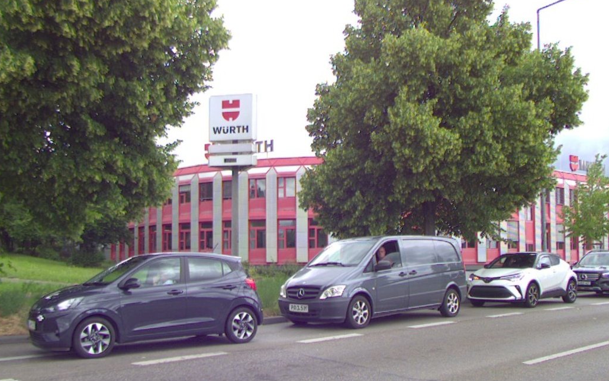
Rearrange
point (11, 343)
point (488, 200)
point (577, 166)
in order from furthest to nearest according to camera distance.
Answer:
point (577, 166) > point (488, 200) > point (11, 343)

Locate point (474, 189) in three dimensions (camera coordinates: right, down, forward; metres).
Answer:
(5.51, -0.02, 19.68)

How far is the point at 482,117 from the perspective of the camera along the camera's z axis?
17643mm

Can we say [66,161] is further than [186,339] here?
Yes

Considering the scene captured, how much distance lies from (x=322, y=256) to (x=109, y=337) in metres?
6.07

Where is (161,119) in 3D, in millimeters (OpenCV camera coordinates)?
(-2898, -1365, 11802)

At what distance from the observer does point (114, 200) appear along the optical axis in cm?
1177

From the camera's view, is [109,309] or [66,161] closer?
[109,309]

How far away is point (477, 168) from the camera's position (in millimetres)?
17316

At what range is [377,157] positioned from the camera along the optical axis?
19.3 m

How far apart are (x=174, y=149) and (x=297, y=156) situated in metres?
27.8

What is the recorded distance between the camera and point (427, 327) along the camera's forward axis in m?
11.0

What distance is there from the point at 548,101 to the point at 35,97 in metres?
15.0

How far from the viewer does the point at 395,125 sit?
16.9 m

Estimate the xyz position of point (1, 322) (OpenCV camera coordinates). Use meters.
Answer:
(-5.74, 2.38, 10.59)

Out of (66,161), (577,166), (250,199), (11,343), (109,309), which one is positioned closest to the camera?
(109,309)

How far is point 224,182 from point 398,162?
91.9 feet

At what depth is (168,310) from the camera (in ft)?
28.4

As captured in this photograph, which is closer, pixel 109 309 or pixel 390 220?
pixel 109 309

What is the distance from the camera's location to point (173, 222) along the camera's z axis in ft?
145

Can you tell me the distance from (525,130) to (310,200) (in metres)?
7.48

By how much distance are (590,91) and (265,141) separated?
25.5m

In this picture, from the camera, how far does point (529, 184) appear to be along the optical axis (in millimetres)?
21838
